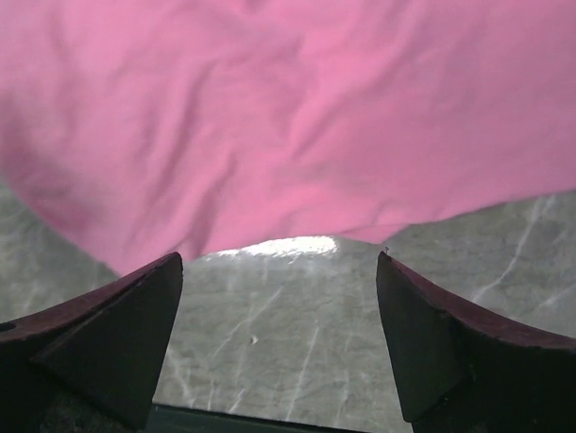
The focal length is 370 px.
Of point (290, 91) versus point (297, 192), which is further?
point (297, 192)

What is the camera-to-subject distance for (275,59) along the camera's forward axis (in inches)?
8.58

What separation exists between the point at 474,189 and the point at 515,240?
40mm

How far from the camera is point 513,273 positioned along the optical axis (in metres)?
0.23

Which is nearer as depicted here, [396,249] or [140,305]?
[140,305]

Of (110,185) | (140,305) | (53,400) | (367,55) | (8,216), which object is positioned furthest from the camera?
(8,216)

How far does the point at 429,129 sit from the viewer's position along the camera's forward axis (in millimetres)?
223

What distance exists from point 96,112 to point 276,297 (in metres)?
0.18

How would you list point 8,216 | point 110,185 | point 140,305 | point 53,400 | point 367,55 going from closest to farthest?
point 53,400
point 140,305
point 367,55
point 110,185
point 8,216

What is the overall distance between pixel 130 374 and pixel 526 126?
22.9 centimetres

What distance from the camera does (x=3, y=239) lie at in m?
0.37

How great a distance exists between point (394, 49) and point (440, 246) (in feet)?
0.40

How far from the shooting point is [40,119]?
10.36 inches

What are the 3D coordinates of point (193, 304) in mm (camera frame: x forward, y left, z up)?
(310, 79, -74)

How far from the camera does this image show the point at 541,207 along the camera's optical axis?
0.21 metres

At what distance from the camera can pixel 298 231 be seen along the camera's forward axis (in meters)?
0.26

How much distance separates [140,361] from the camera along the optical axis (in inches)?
4.31

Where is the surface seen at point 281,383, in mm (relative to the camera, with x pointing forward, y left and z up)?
(297, 5, -134)

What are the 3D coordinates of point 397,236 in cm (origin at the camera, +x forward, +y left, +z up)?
(24.5, -7.2, -1.3)

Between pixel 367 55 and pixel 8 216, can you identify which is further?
pixel 8 216

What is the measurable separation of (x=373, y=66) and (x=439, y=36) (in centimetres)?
4.3

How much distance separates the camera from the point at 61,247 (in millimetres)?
346

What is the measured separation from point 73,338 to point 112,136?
0.21 m
